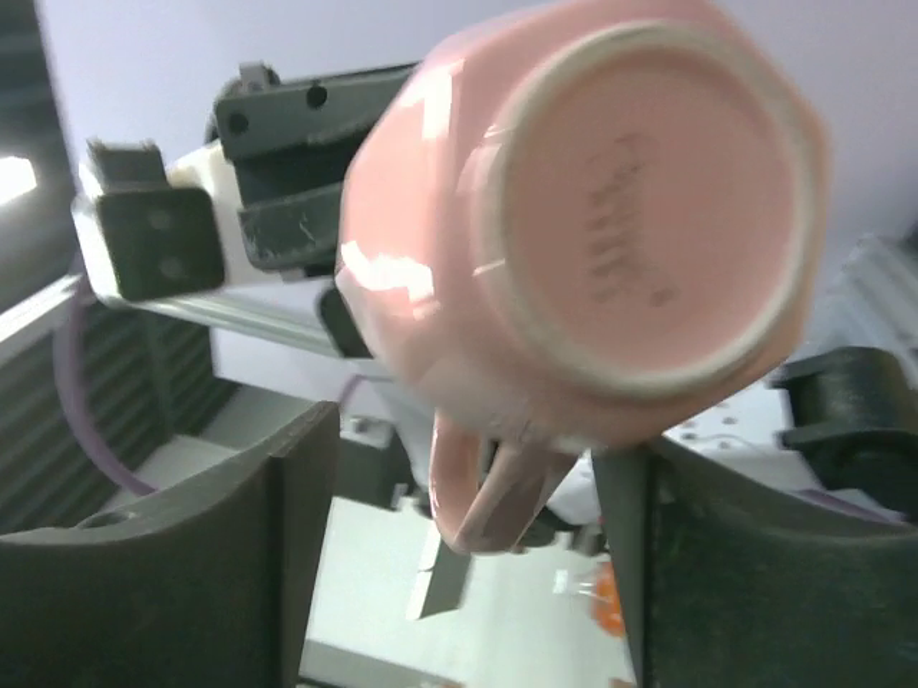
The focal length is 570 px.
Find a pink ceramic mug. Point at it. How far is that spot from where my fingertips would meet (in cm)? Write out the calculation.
Where the fingertips would meet: at (463, 411), depth: about 15.0 cm
Pink ceramic mug: at (584, 207), depth: about 7.9 cm
Ahead = object depth - fingertip depth = 7.9 - 15.0 = -7.1 cm
Right of the fingertips: about 1.7 cm
Down from the fingertips: about -3.6 cm
Total distance = sqrt(ahead^2 + right^2 + down^2) = sqrt((-7.1)^2 + 1.7^2 + (-3.6)^2) = 8.1 cm
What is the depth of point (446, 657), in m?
2.234
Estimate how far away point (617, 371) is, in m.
0.080
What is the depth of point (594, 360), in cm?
7.9
